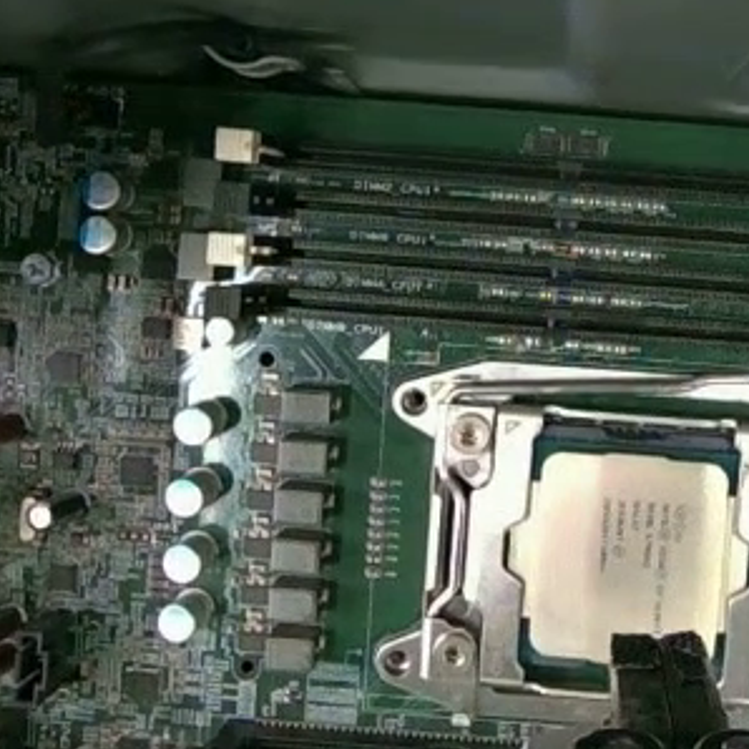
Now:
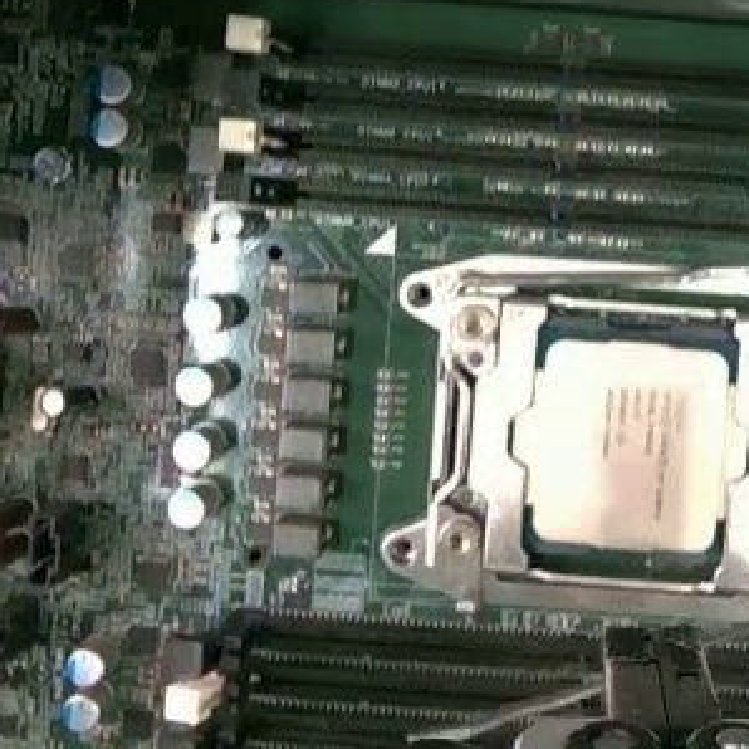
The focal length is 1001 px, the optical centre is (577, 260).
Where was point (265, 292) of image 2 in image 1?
[256, 399]
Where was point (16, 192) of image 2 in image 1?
[4, 297]
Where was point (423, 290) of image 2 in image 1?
[417, 397]
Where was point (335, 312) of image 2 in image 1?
[327, 421]
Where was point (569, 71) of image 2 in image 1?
[565, 177]
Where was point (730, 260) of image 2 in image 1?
[730, 367]
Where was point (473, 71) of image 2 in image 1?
[467, 176]
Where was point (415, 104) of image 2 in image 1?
[409, 209]
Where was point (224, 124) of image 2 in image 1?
[214, 238]
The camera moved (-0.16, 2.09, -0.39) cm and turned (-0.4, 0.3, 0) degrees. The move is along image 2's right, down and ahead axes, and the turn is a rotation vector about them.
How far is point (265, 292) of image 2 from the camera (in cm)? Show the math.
In image 1: (256, 399)
Lens distortion: small
Corrected for the turn = (256, 399) rotated by (0.4, -0.3, 0) degrees = (251, 392)
Parallax in y = 392 - 292 = 100 px
Pixels from centre = 392 - 260 = 132 px
Depth = (focal length × move down - pixels from centre × move ahead) / parallax = (1001 × 2.09 - 132 × (-0.39)) / 100 = (2092.09 - (-51.48)) / 100 = 2143.57 / 100 = 21.4 cm
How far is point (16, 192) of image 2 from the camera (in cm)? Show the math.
In image 1: (4, 297)
Lens distortion: small
Corrected for the turn = (4, 297) rotated by (0.4, -0.3, 0) degrees = (-3, 290)
Parallax in y = 290 - 192 = 98 px
Pixels from centre = 290 - 260 = 30 px
Depth = (focal length × move down - pixels from centre × move ahead) / parallax = (1001 × 2.09 - 30 × (-0.39)) / 98 = (2092.09 - (-11.7)) / 98 = 2103.79 / 98 = 21.5 cm
